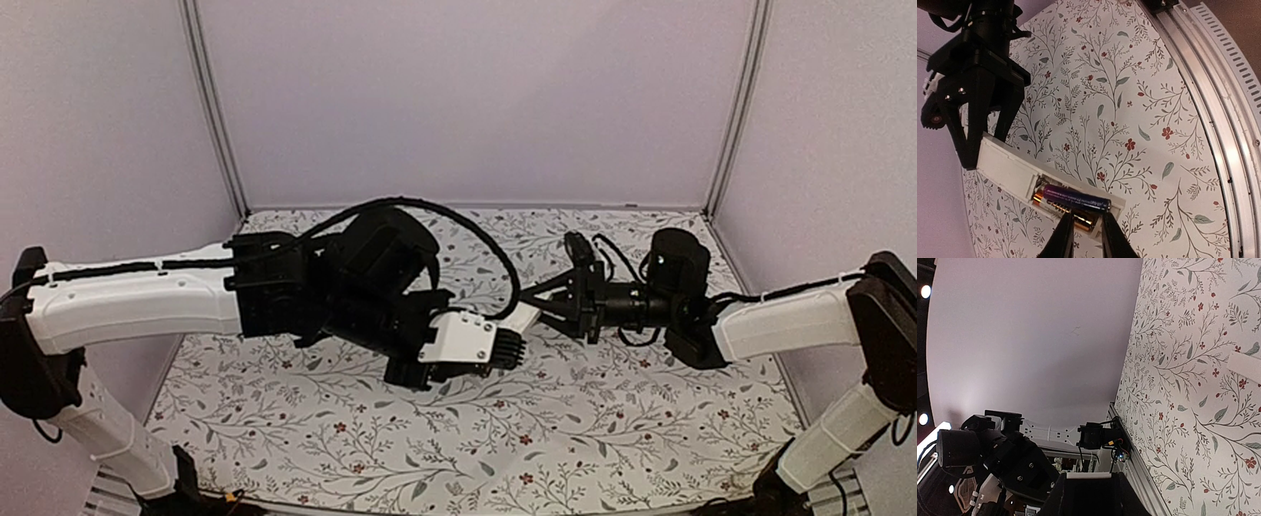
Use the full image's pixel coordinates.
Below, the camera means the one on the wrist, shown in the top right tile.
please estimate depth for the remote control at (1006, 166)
12.2 cm
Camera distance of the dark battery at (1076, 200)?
10.5 cm
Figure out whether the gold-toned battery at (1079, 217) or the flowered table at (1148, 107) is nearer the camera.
the gold-toned battery
